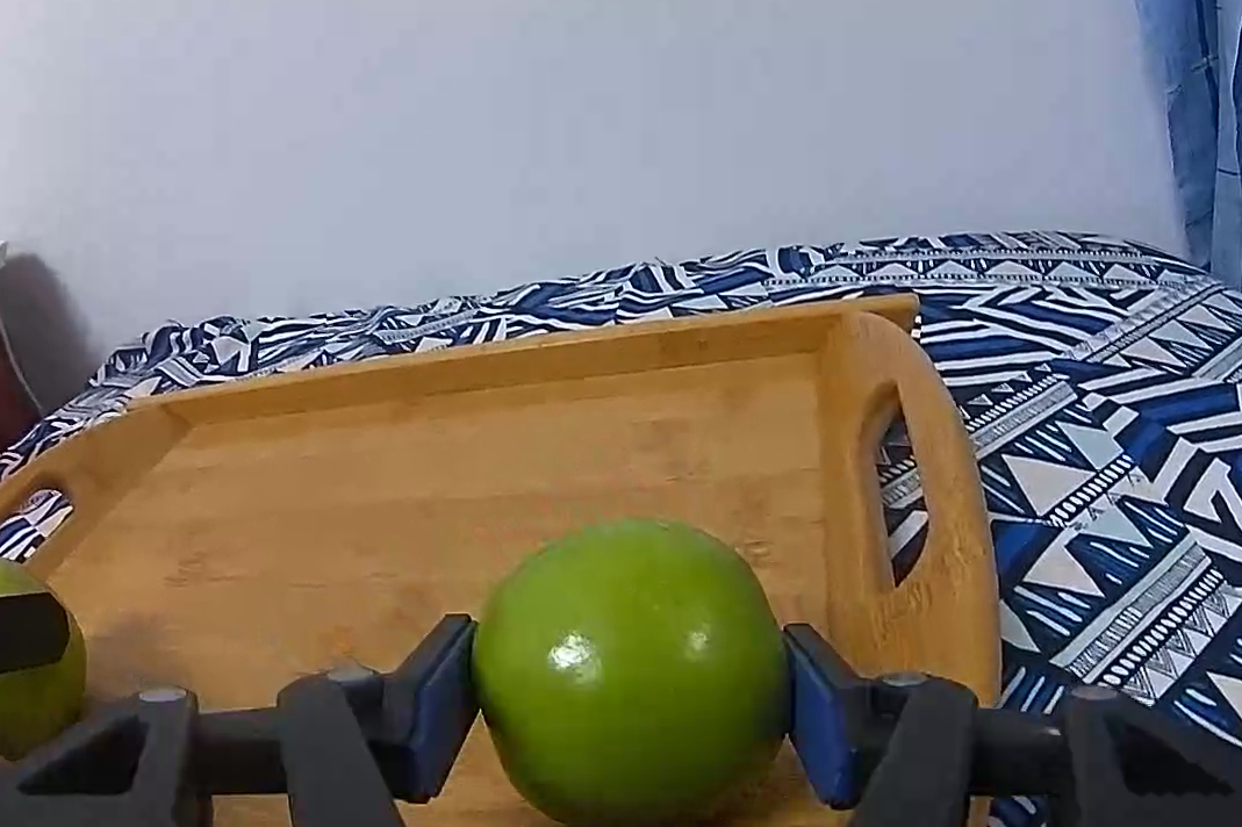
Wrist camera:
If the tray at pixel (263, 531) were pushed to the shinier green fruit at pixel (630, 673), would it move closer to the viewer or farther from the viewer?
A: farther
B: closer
B
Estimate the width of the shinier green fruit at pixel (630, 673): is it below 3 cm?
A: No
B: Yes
A
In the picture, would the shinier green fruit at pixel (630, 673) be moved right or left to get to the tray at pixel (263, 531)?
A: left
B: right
A
